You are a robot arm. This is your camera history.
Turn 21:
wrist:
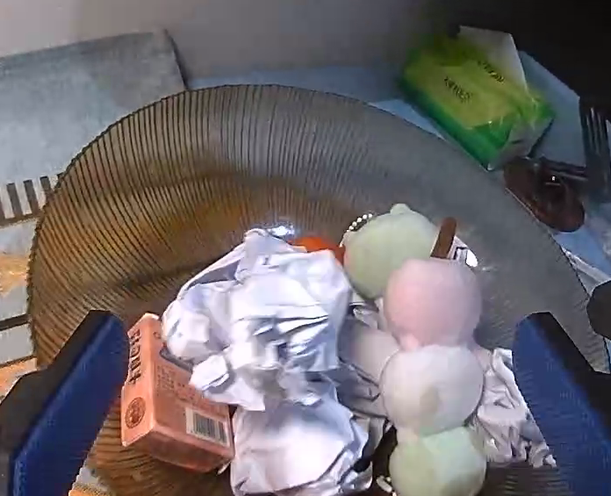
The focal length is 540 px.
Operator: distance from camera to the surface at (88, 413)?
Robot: 9.5 cm
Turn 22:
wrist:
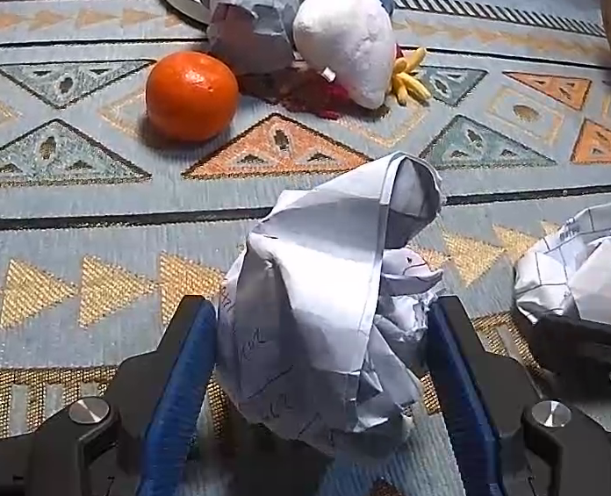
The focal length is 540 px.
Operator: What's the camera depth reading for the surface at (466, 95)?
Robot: 28.7 cm
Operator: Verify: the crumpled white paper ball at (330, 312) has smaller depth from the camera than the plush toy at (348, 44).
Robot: yep
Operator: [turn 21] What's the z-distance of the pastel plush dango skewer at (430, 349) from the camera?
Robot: 21.2 cm
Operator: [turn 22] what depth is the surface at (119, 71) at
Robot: 24.4 cm
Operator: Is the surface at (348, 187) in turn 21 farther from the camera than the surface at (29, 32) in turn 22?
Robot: yep
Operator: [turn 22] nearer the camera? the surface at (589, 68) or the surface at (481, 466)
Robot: the surface at (481, 466)
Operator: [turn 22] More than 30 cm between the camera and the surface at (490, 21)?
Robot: yep
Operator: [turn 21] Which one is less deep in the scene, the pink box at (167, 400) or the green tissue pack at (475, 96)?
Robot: the pink box
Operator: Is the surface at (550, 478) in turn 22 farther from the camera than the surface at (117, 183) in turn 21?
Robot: nope
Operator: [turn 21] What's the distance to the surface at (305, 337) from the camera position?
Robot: 19.8 cm
